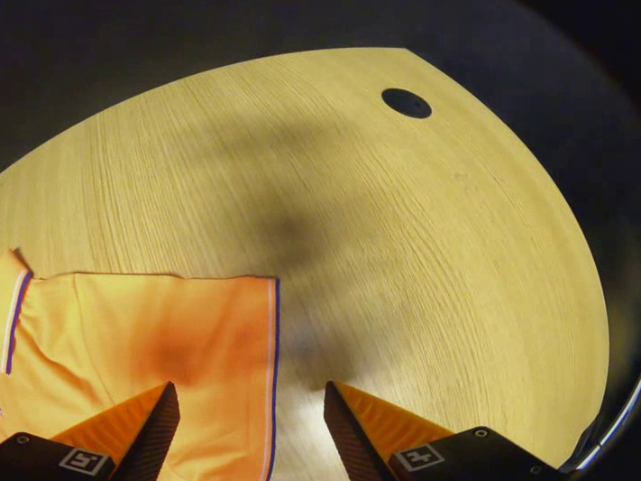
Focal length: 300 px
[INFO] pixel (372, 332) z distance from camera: 0.170 m
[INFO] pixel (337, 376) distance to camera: 0.156 m
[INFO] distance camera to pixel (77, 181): 0.183 m
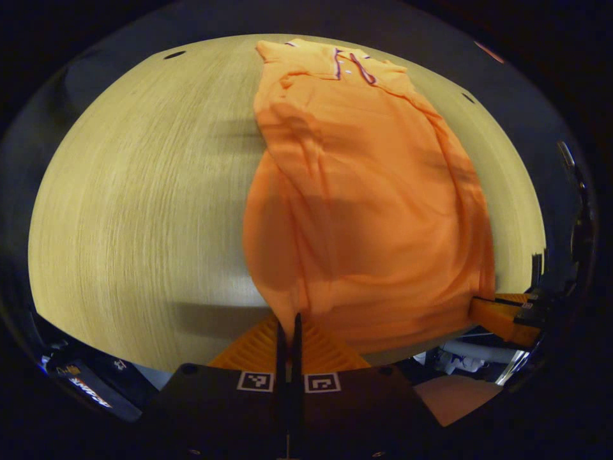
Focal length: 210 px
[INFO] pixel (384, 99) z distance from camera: 0.226 m
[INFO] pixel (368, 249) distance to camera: 0.161 m
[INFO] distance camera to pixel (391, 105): 0.224 m
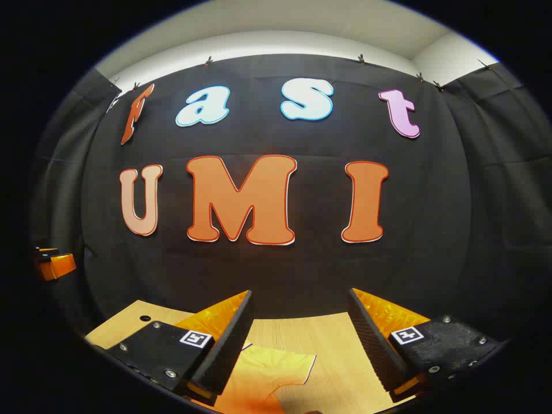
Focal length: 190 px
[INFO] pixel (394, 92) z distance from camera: 0.542 m
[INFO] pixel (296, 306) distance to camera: 0.578 m
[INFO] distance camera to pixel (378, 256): 0.562 m
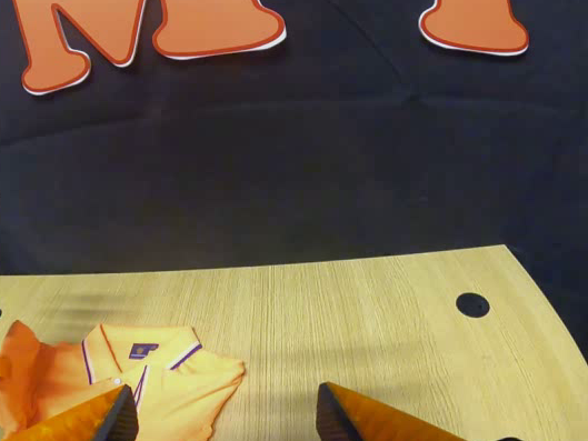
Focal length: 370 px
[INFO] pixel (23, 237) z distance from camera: 0.529 m
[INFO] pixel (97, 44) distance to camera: 0.334 m
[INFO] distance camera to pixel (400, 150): 0.448 m
